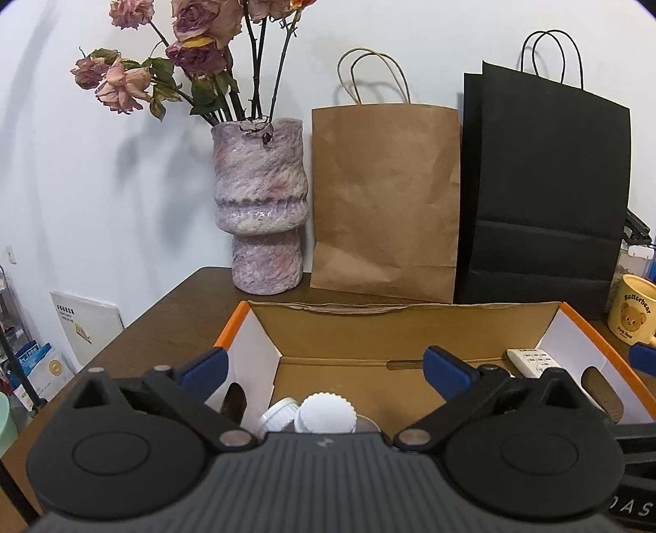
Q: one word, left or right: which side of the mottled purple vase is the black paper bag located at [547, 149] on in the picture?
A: right
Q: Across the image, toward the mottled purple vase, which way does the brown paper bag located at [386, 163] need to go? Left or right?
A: left
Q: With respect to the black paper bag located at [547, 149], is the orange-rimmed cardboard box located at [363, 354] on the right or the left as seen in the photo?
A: left
